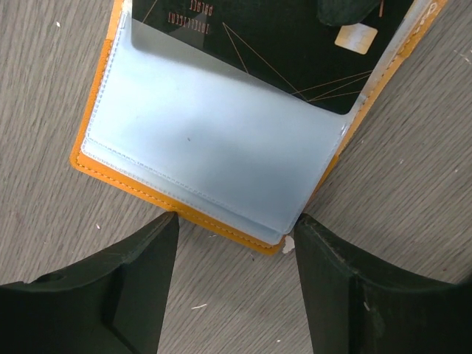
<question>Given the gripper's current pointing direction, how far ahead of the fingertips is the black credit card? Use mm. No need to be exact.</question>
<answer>17 mm</answer>
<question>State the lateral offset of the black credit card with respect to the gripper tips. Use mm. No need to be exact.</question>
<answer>Right: 11 mm</answer>
